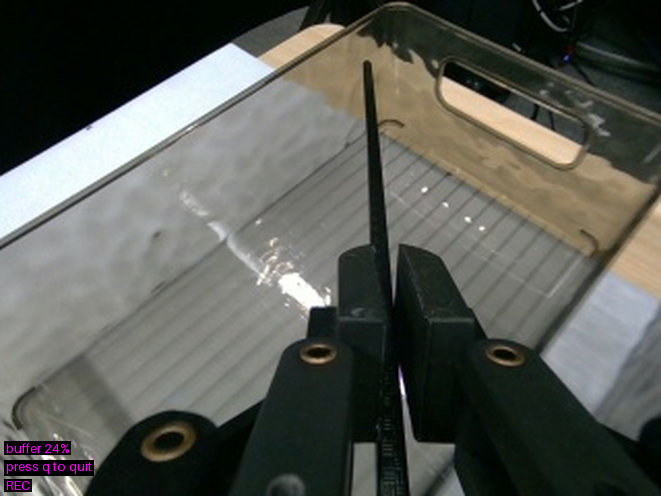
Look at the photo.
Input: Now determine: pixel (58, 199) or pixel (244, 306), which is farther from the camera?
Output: pixel (58, 199)
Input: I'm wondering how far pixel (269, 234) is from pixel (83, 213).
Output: 0.092m
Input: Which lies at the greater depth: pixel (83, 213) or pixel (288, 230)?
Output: pixel (288, 230)
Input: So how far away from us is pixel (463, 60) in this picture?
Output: 0.221m
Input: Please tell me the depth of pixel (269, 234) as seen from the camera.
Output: 0.240m
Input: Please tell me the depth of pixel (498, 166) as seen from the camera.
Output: 0.240m
